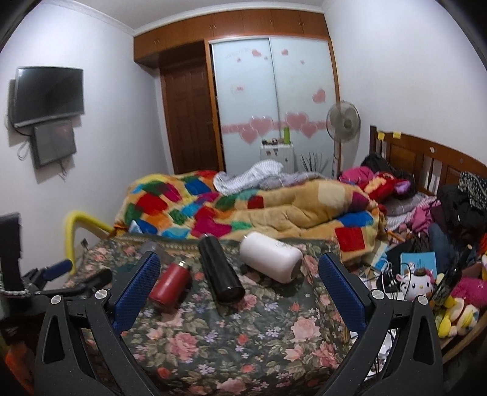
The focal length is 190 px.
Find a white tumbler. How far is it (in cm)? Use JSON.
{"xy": [273, 257], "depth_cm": 36.9}
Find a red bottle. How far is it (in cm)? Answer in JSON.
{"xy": [164, 295], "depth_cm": 33.0}
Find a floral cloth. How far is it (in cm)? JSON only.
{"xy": [283, 338], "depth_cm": 26.6}
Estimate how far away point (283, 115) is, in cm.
198.5
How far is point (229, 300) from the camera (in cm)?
35.3
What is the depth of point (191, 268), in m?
0.46
